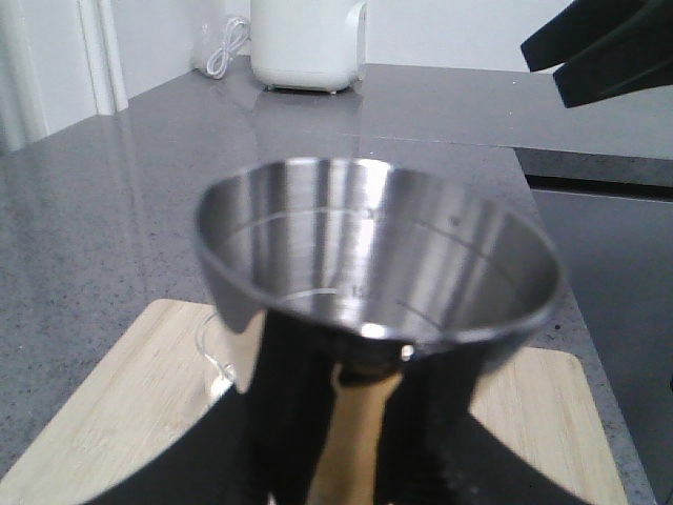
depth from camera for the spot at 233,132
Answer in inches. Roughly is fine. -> 30 in.
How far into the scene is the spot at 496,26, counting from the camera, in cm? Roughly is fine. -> 119 cm.
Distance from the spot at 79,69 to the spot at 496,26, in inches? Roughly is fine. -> 35 in.
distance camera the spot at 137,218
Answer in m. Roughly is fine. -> 0.50 m.
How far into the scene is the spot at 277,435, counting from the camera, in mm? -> 71 mm.
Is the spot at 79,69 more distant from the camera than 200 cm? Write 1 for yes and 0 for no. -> 0
